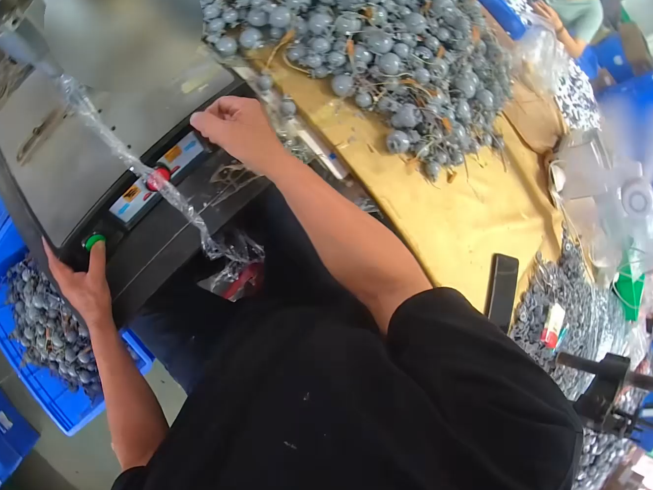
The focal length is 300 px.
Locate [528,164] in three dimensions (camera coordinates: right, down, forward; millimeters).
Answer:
(457, -180, 550)

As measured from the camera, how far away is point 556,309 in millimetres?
497

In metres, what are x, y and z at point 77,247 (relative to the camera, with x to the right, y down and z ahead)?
(-0.364, 0.000, 0.336)

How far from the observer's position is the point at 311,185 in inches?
13.87

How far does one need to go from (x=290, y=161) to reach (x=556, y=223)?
0.653 meters

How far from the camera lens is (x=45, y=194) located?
0.969 feet

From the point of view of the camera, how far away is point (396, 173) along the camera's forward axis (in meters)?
0.466

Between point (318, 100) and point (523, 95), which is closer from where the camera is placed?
point (318, 100)

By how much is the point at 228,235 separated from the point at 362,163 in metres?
0.603

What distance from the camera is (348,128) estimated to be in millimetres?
443

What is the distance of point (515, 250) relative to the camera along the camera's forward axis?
0.526m

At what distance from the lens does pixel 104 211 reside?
1.150 ft

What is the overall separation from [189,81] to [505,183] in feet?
1.945

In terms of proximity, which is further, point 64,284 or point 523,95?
point 523,95

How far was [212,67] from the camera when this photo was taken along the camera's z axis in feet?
1.193

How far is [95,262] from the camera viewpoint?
33.9cm

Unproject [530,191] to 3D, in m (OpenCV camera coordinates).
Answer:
(0.453, -0.119, 0.547)

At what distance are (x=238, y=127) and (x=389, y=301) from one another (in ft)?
0.924

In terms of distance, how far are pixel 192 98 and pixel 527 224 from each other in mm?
658

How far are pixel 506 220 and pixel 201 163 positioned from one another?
22.11 inches
